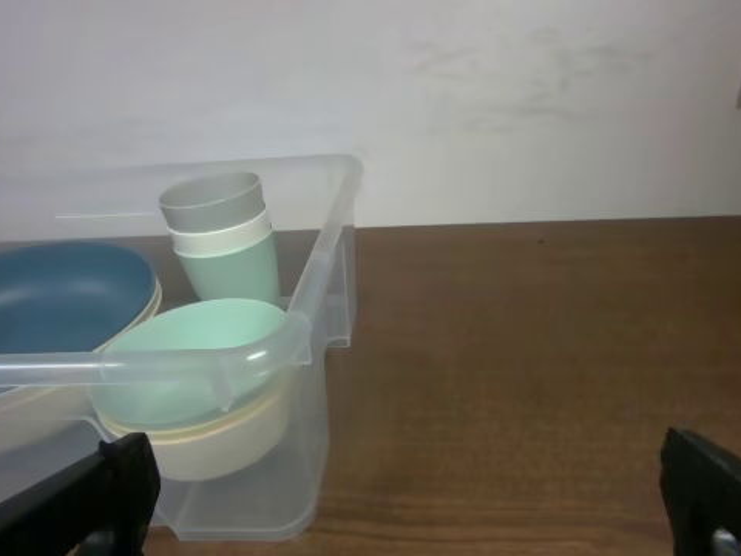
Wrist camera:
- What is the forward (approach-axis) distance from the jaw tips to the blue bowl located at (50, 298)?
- 305 millimetres
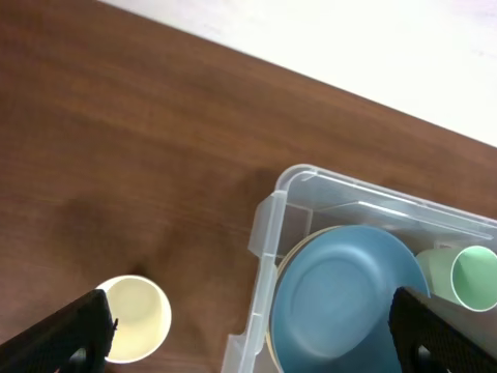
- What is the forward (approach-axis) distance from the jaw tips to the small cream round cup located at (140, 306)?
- 202 millimetres
